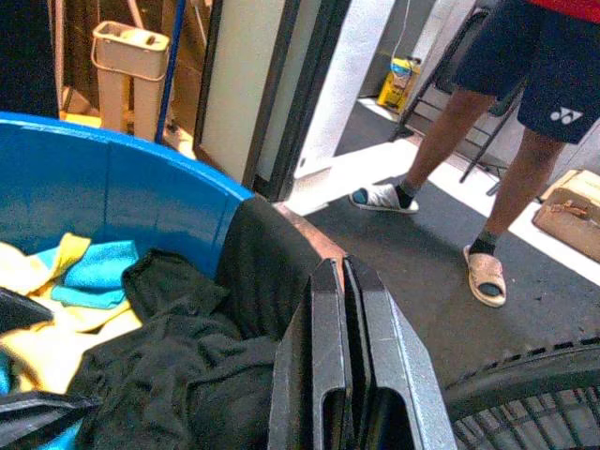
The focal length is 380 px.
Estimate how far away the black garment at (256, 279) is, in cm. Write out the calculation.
Real size ≈ 7.5 cm
Edges: (235, 322), (286, 220)
Apparent size = sqrt((286 - 235)^2 + (322 - 220)^2) = 114 px
Depth = focal length * real size / apparent size = 380 * 7.5 / 114 = 25.0 cm
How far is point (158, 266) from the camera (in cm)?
28.3
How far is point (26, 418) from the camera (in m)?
0.157
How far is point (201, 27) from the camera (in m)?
1.194
